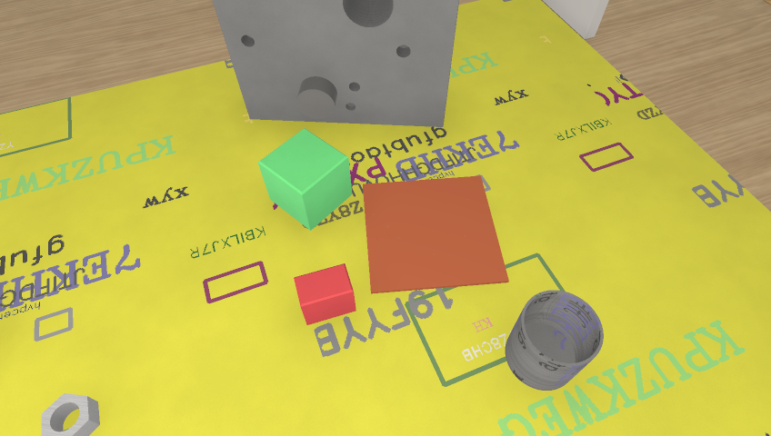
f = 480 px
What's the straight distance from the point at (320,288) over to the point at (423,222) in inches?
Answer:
4.1 in
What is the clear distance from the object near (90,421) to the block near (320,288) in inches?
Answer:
5.3 in
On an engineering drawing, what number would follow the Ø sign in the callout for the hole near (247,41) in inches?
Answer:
0.4 in
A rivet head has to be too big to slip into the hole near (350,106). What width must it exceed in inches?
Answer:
0.4 in
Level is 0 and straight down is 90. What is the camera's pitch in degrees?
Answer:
55°
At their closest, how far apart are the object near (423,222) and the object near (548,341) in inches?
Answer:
1.3 in
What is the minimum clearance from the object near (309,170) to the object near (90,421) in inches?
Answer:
6.9 in
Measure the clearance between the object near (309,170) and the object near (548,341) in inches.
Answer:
6.4 in
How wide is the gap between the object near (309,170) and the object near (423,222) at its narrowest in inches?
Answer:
0.4 in
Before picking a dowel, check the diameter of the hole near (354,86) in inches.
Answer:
0.4 in
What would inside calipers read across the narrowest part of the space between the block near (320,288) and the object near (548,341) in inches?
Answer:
4.1 in
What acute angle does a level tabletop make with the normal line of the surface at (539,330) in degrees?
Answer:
90°
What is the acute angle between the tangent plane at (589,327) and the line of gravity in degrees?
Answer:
0°
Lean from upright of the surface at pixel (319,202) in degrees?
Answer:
0°
